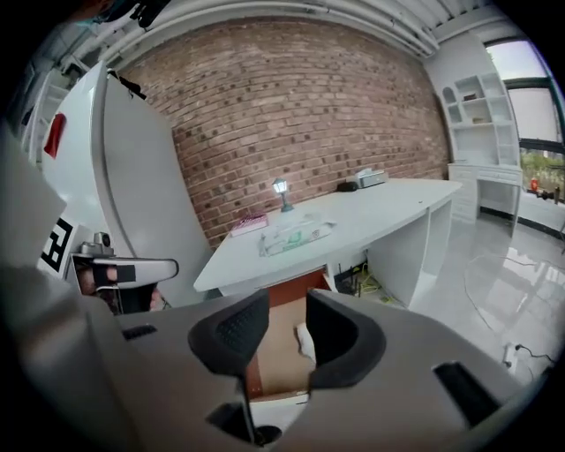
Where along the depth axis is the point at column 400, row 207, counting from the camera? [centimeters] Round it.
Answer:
36 cm
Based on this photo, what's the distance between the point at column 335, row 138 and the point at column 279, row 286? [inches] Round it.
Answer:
37 in
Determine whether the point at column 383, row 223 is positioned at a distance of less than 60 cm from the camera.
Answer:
yes
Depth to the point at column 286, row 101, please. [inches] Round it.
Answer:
27 in
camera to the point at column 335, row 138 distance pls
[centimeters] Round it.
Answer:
80 cm
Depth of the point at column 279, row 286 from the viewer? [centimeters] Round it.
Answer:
38 cm
